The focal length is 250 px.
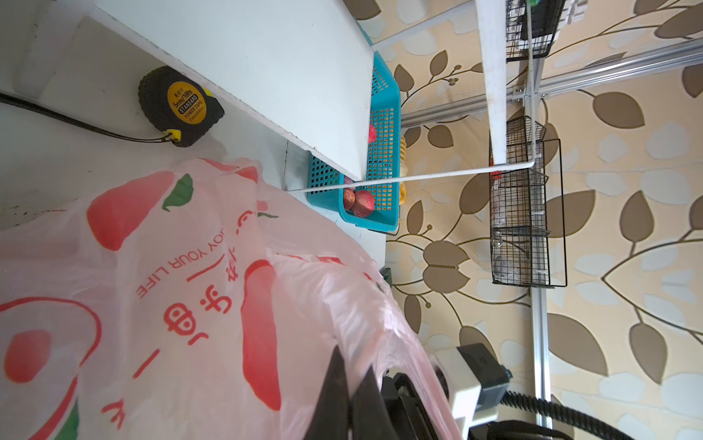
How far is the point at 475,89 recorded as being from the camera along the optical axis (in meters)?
0.733

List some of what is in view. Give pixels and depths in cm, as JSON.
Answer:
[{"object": "white shelf", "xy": [247, 65], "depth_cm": 19.1}, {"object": "tape measure", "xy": [178, 105], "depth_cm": 26.5}]

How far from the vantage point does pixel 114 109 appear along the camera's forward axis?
24.6 cm

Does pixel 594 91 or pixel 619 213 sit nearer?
pixel 619 213

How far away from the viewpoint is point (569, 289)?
60.3 centimetres

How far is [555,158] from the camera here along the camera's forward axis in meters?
0.647

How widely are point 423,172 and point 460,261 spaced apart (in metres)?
0.304

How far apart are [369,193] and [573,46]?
565mm

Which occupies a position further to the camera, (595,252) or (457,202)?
(457,202)

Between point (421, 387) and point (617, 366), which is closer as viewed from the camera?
point (421, 387)

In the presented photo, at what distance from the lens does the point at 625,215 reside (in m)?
0.572

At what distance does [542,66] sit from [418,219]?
18.99 inches

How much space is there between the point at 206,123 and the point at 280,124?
13.5 cm

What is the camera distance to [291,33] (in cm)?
23.3

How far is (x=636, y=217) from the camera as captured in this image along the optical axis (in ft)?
1.845

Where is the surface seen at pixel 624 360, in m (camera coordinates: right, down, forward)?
(0.607, 0.290, 0.541)

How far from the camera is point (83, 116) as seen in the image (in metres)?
0.228

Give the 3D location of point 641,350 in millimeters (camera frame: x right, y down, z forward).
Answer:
(632, 264, 531)
